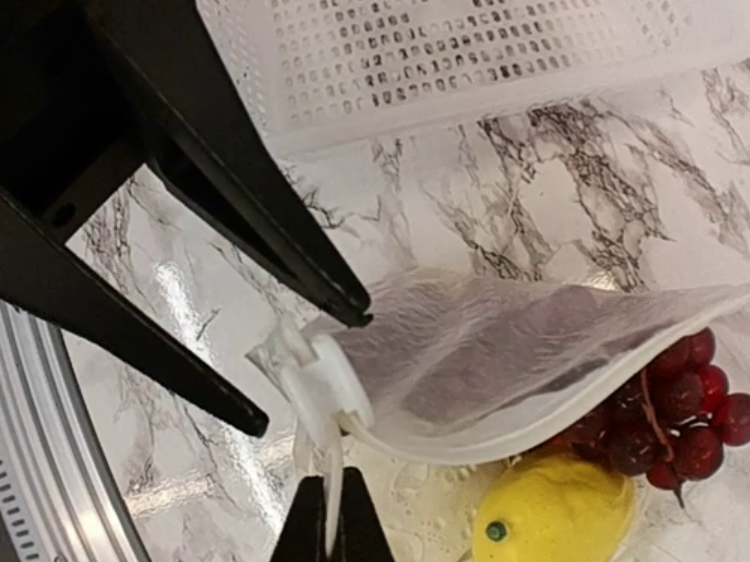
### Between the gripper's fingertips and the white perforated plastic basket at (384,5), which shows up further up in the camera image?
the white perforated plastic basket at (384,5)

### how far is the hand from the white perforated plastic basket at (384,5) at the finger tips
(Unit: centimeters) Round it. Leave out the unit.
36

